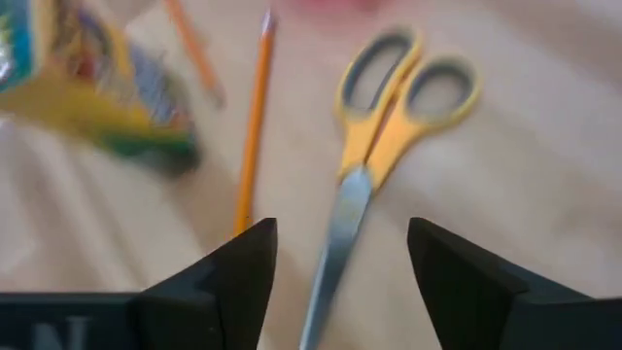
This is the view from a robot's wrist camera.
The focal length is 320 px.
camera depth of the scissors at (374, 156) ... 0.193 metres.
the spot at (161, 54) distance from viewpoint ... 0.261 metres.
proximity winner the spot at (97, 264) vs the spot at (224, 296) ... The spot at (224, 296).
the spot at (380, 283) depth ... 0.174 metres.
